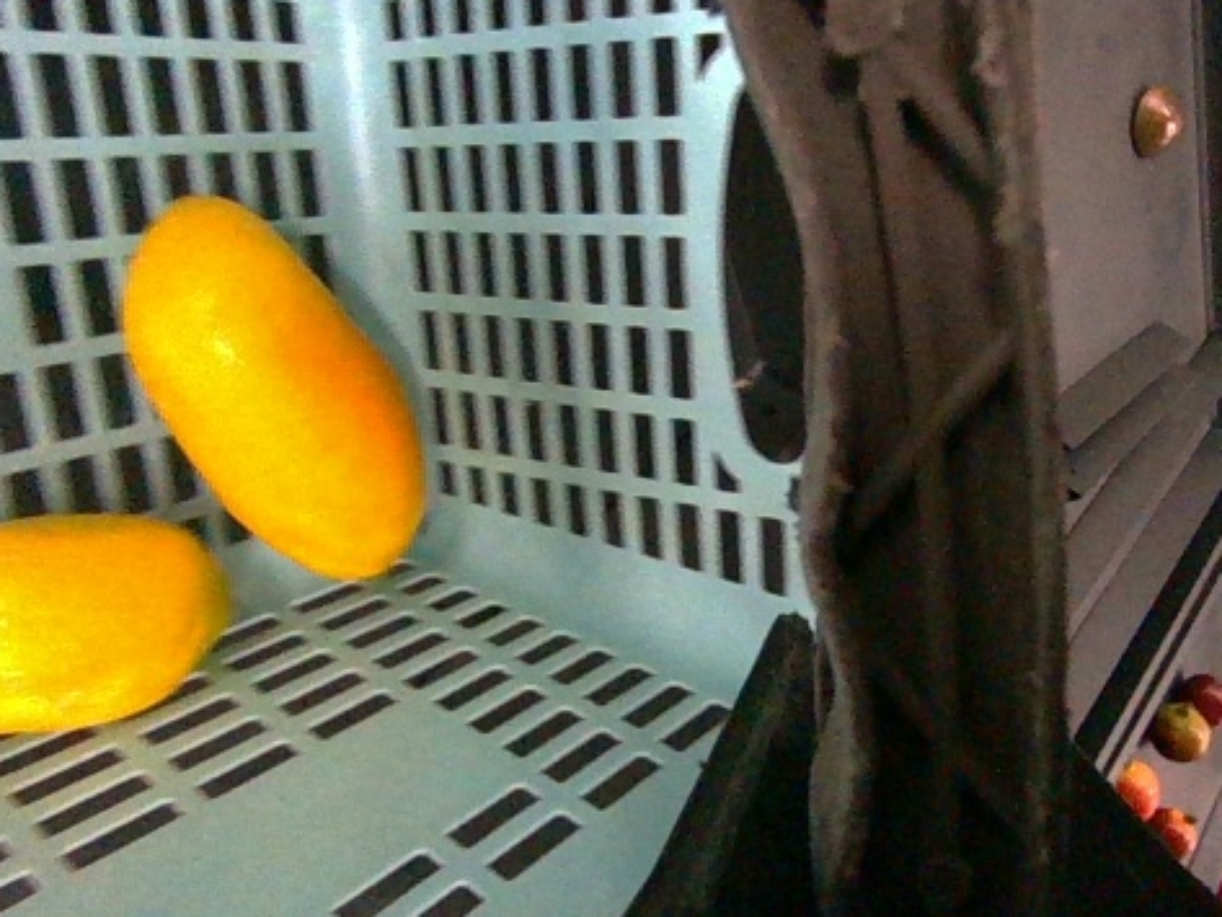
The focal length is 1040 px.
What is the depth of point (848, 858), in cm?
6.9
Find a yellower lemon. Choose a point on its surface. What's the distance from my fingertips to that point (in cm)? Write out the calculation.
Where the fingertips would meet: pixel (857, 642), depth ≈ 10.2 cm
Yellower lemon: pixel (55, 621), depth ≈ 25.3 cm
Forward = object depth - fingertip depth = 25.3 - 10.2 = 15.1 cm
Right of the fingertips ≈ -18.5 cm
Down from the fingertips ≈ 2.7 cm
Total distance = √(forward² + right² + down²) = √(15.1² + (-18.5)² + 2.7²) = 24.0 cm
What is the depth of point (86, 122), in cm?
26.9
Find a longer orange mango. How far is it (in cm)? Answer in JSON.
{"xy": [275, 419], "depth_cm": 27.9}
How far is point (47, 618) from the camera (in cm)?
25.2
